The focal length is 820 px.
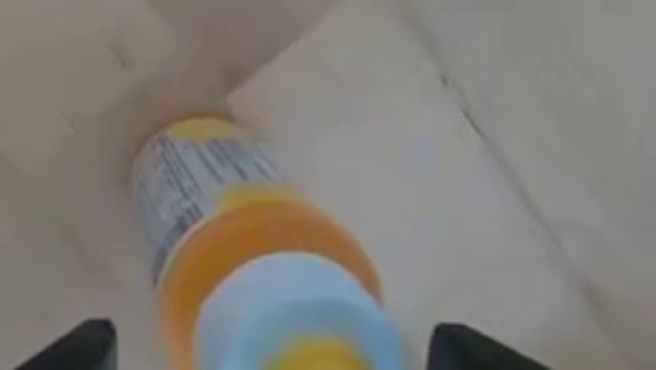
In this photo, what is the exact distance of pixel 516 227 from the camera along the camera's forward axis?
0.223m

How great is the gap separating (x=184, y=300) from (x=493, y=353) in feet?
0.147

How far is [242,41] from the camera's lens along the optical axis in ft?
0.621

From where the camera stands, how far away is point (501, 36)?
207 mm

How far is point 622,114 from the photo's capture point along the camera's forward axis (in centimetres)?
22.2

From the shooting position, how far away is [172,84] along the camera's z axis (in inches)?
7.37

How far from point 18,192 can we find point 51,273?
0.071ft

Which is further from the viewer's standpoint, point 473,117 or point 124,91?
point 473,117

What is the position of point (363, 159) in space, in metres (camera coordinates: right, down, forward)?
(0.008, -0.006, 0.206)

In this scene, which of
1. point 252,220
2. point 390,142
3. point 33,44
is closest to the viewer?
point 252,220

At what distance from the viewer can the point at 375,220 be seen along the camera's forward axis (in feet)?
0.693

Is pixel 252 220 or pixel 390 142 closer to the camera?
pixel 252 220

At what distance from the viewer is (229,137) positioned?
6.94 inches

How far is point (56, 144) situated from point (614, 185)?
144 millimetres

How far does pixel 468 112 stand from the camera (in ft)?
0.689

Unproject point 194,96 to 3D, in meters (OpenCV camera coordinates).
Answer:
(-0.031, -0.020, 0.189)

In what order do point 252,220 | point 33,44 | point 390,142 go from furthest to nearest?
point 390,142, point 33,44, point 252,220

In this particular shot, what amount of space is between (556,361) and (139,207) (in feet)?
0.427

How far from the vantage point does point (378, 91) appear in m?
0.202

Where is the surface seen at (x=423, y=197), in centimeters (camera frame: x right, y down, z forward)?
(2.3, 0.3, 21.3)

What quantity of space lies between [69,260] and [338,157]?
2.76 inches

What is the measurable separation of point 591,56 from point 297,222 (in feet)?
0.399
